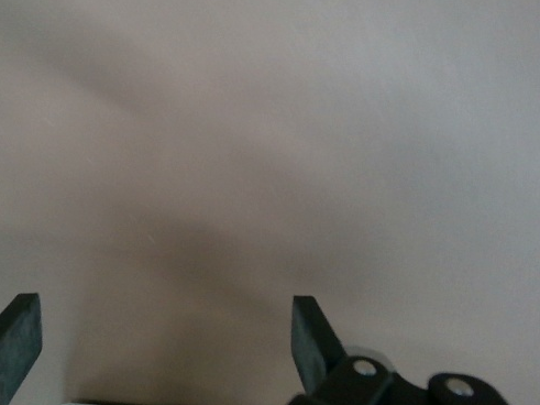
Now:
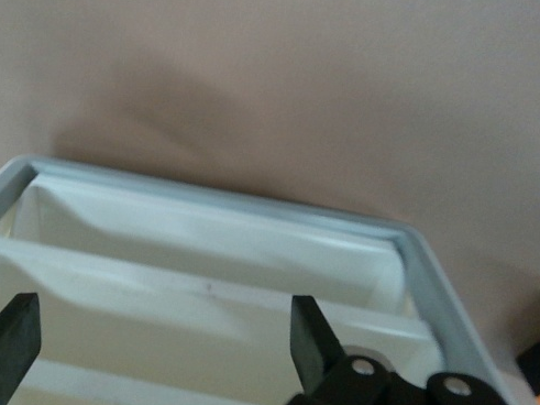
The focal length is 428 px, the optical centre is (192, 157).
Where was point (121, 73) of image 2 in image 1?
[133, 356]
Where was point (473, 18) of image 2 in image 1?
[340, 330]
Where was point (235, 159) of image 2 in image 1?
[207, 396]
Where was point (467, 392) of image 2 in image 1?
on the gripper
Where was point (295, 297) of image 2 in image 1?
on the gripper
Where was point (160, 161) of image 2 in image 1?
[156, 399]
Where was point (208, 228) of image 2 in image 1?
out of view
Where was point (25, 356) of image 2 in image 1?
on the gripper
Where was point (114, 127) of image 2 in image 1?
[126, 383]
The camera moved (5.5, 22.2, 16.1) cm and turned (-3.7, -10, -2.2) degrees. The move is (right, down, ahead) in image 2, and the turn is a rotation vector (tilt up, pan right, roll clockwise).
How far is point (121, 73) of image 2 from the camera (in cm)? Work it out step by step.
Same point in image 1: (133, 356)
Lens distortion: small
Corrected for the turn = (133, 356) rotated by (3.7, 10, 2.2) degrees = (202, 321)
Shift in y = 321 − 73 = 248 px
Pixels from centre = 321 − 157 = 164 px
Depth = (focal length × move down − pixels from centre × move ahead) / shift = (428 × 22.2 − 164 × 16.1) / 248 = (9501.6 − 2640.4) / 248 = 6861.2 / 248 = 27.7 cm
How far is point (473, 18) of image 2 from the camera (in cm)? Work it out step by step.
Same point in image 1: (340, 330)
Lens distortion: small
Corrected for the turn = (340, 330) rotated by (3.7, 10, 2.2) degrees = (418, 318)
Shift in y = 318 − 18 = 300 px
Pixels from centre = 318 − 157 = 161 px
Depth = (focal length × move down − pixels from centre × move ahead) / shift = (428 × 22.2 − 161 × 16.1) / 300 = (9501.6 − 2592.1) / 300 = 6909.5 / 300 = 23.0 cm
